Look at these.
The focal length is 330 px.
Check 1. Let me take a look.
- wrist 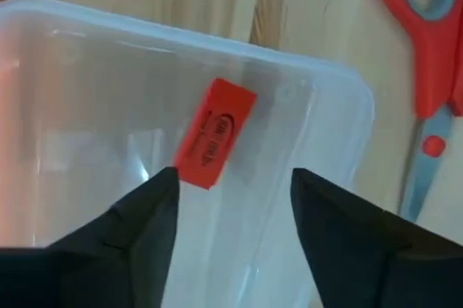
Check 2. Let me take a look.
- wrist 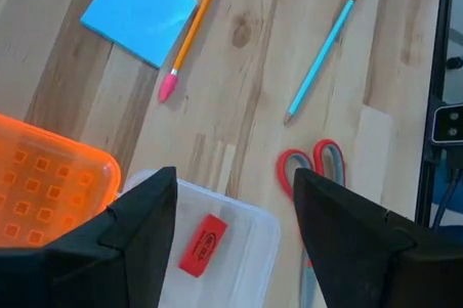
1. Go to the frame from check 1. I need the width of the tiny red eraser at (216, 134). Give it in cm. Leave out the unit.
2.0
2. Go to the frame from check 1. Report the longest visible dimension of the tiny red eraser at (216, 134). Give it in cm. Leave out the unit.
4.9
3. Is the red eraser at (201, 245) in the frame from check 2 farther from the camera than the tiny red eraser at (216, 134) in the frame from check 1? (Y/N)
Y.
